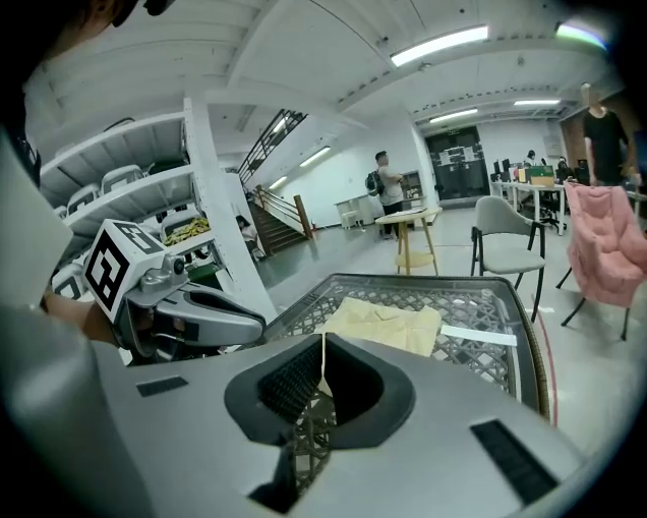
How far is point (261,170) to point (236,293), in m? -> 5.07m
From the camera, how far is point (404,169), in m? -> 3.04m
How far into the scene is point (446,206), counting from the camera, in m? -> 3.86m
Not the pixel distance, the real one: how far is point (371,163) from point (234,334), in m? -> 4.36m
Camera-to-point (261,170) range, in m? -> 4.57m
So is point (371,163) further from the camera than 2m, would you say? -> Yes
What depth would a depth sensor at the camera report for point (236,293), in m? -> 0.94m
